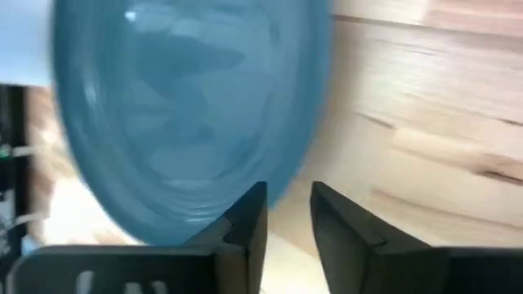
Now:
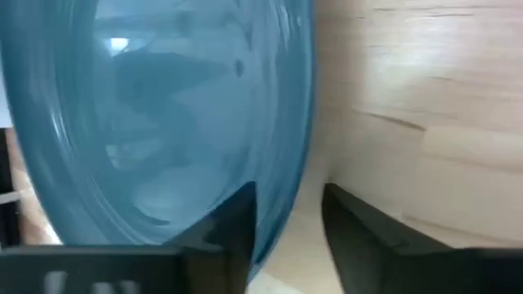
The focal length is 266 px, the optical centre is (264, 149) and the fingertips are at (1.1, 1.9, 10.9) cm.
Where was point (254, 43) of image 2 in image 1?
[279, 41]
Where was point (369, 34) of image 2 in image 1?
[365, 56]
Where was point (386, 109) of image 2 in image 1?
[369, 111]
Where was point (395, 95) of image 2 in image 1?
[376, 102]
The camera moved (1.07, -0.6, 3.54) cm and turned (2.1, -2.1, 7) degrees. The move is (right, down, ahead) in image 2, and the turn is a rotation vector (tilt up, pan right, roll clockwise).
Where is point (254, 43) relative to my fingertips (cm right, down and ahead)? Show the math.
In image 1: (279, 41)
Lens distortion: small
Corrected for the turn = (279, 41) rotated by (-2.1, 2.1, -7) degrees = (276, 50)
Parallax in x = 276 - 254 = 22 px
Pixels from centre = 276 - 264 = 12 px
Depth = (focal length * move right - pixels from centre * move ahead) / parallax = (266 * 1.07 - 12 * 3.54) / 22 = (284.62 - 42.48) / 22 = 242.14 / 22 = 11.0 cm
Right of the camera = (x - centre x) * depth / focal length = (254 - 264) * 11.0 / 266 = -0.4 cm
Down from the camera = (y - centre y) * depth / focal length = (43 - 149) * 11.0 / 266 = -4.4 cm
Offset = (right, down, depth) - fingertips = (-0.4, -4.4, 11.0) - (1.1, 1.9, 10.9) = (-1.5, -6.3, 0.1) cm
Between the fingers? no
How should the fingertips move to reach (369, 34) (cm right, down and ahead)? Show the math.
In image 1: (365, 56)
Lens distortion: small
Corrected for the turn = (365, 56) rotated by (-2.1, 2.1, -7) degrees = (363, 53)
Parallax in y = 53 - 34 = 19 px
Pixels from centre = 53 - 149 = -96 px
Depth = (focal length * move down - pixels from centre * move ahead) / parallax = (266 * (-0.6) - (-96) * 3.54) / 19 = (-159.6 - (-339.84)) / 19 = 180.24 / 19 = 9.5 cm
Right of the camera = (x - centre x) * depth / focal length = (369 - 264) * 9.5 / 266 = 3.8 cm
Down from the camera = (y - centre y) * depth / focal length = (34 - 149) * 9.5 / 266 = -4.1 cm
Offset = (right, down, depth) - fingertips = (3.8, -4.1, 9.5) - (1.1, 1.9, 10.9) = (2.7, -6.0, -1.4) cm
Between the fingers? no
